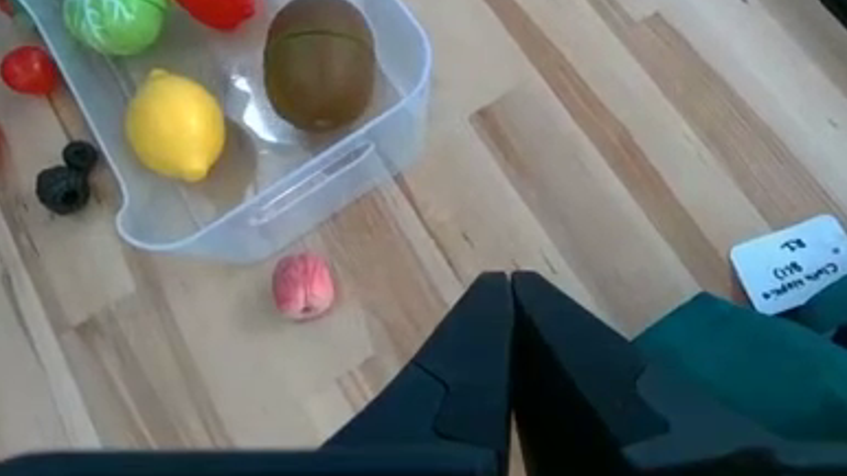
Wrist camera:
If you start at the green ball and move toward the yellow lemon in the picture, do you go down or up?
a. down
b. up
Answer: a. down
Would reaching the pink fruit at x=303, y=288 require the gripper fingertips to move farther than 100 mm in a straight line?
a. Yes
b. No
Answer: a. Yes
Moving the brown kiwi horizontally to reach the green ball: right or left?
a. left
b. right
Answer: a. left
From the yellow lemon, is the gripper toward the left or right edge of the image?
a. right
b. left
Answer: a. right
